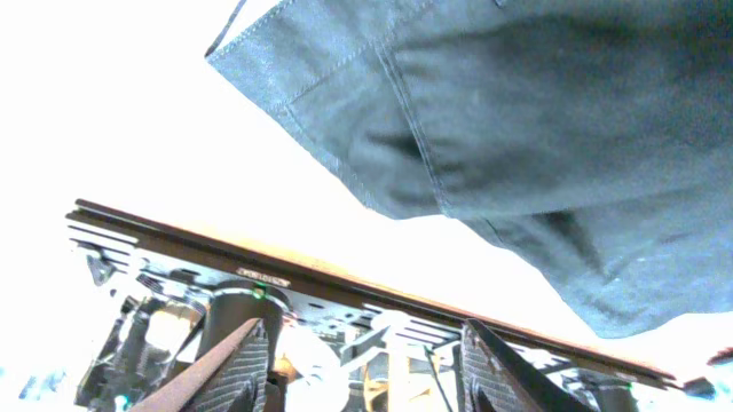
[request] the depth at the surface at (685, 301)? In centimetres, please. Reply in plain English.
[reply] Roughly 35.0 cm.
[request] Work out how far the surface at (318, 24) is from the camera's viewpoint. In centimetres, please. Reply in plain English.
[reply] The surface at (318, 24) sits about 16.4 cm away.
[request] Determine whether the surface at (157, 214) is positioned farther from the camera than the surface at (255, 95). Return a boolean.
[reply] True
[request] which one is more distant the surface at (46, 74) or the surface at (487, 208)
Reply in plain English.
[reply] The surface at (487, 208) sits farther back.
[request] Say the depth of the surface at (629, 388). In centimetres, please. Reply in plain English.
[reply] 48.9 cm or so.
